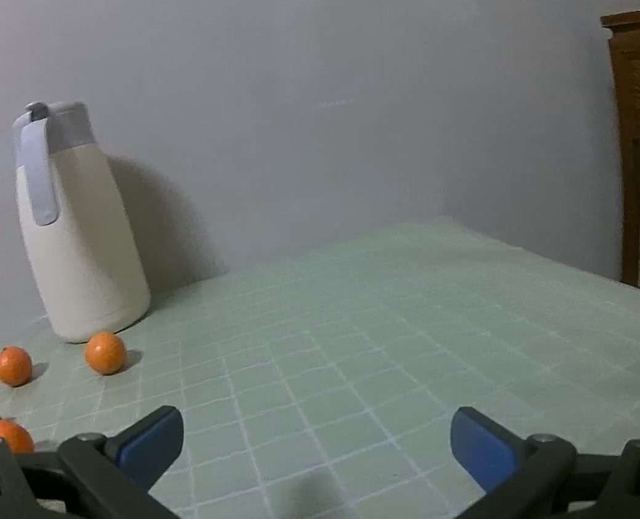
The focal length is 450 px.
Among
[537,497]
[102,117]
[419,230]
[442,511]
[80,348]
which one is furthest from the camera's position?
[419,230]

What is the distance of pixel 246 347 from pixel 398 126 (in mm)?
416

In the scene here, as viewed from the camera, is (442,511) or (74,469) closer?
(74,469)

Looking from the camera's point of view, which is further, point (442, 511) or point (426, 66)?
point (426, 66)

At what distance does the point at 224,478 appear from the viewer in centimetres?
22.1

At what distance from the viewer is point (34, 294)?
1.792ft

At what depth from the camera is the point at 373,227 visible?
0.661 metres

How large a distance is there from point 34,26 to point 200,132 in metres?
0.298

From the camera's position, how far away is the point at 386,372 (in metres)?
0.296

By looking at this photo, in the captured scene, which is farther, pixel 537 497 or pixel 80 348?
pixel 80 348

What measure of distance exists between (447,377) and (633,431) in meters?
0.123

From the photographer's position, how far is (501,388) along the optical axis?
24.7cm

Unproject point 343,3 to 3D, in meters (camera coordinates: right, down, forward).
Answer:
(0.034, -0.370, 0.584)

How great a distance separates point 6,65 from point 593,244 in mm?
1041

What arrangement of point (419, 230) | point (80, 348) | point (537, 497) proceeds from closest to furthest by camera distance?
point (537, 497) → point (80, 348) → point (419, 230)

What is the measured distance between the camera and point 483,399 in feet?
0.789

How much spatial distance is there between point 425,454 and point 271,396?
0.121 metres

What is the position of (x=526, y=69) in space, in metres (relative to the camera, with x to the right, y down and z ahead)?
(0.349, -0.334, 0.681)

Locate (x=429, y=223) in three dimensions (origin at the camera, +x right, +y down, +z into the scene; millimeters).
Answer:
(160, -55, 662)

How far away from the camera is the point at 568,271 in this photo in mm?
400

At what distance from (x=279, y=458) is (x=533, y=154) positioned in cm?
68.7

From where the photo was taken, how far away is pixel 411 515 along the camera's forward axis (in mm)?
171

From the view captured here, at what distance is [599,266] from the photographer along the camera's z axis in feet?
2.652
